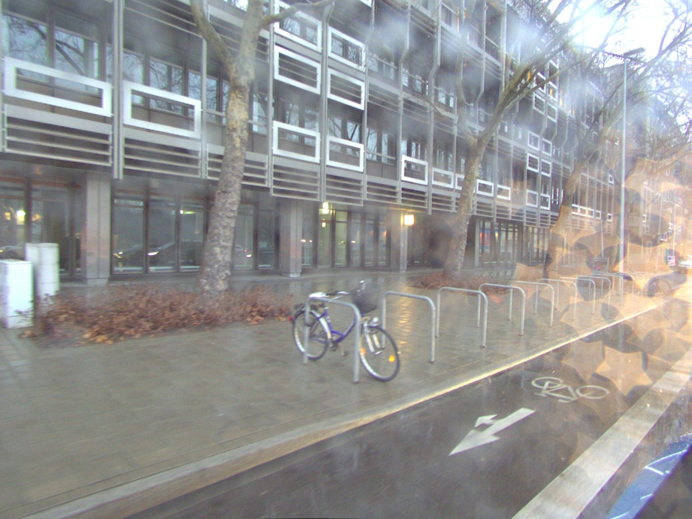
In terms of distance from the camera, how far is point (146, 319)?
265 inches

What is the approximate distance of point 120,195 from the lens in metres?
16.5

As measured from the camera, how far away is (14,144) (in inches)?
390

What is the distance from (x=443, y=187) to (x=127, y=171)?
1739 cm

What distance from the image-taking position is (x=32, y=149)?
9.44 m

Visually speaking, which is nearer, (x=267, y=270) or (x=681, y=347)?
(x=681, y=347)

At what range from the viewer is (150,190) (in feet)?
51.2

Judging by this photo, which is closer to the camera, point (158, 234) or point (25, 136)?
point (25, 136)

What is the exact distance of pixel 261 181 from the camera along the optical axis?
15.3 m

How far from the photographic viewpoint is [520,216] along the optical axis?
1287 inches

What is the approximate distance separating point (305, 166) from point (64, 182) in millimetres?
8134

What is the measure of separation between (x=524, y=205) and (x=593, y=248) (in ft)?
71.9

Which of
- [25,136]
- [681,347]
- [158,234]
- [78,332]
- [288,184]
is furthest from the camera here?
[158,234]

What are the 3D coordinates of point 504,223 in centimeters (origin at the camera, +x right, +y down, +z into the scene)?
(1164, -254, 3269)

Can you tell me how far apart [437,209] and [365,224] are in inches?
160

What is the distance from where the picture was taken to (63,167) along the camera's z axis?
36.5 feet

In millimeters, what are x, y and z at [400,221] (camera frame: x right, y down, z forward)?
(2803, -1909, 22640)

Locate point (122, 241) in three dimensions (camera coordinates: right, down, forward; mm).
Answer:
(-16472, -1248, 30444)

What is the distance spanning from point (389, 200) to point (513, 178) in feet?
44.7

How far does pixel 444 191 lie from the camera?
74.5 feet

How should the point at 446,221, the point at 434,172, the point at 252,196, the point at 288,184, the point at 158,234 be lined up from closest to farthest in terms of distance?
the point at 288,184
the point at 252,196
the point at 434,172
the point at 158,234
the point at 446,221

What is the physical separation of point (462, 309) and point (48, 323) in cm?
858

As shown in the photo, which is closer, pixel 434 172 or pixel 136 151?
pixel 136 151
